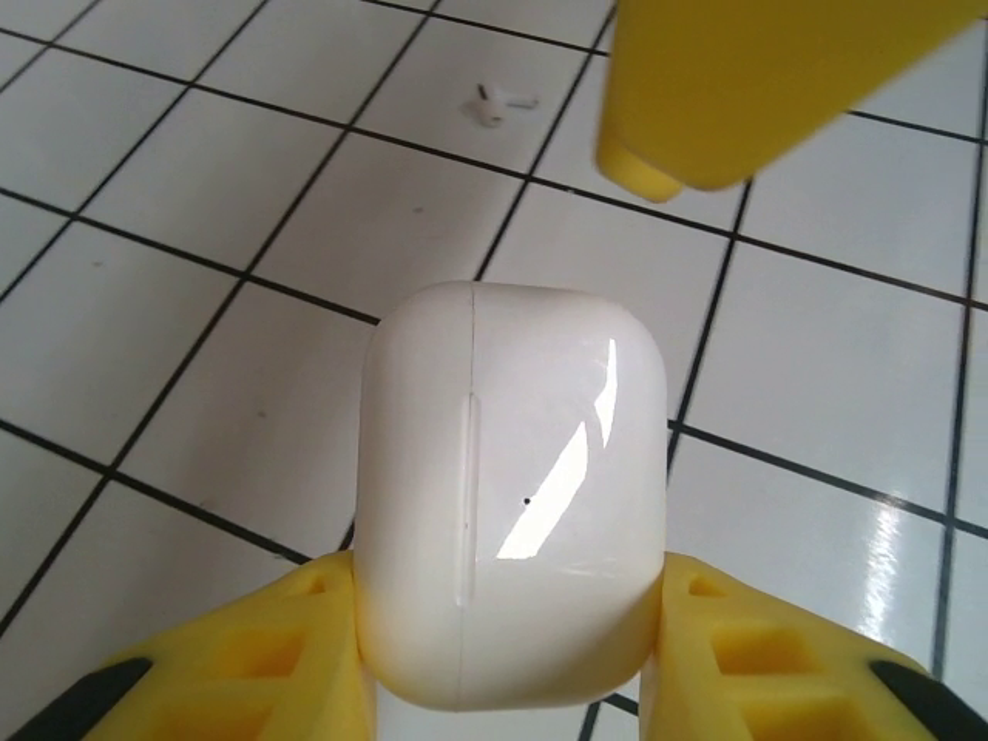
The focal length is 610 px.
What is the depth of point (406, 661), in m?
0.076
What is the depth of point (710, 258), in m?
0.272
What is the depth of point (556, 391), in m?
0.081
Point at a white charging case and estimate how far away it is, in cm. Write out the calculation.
Pixel: (510, 544)
Opposite edges: (500, 707), (522, 288)
Size in pixels = sqrt((522 - 500)^2 + (707 - 288)^2) = 420 px
True size ≈ 5.6 cm
Distance from the camera = focal length * true size / size in pixels = 610 * 5.6 / 420 = 8.1 cm
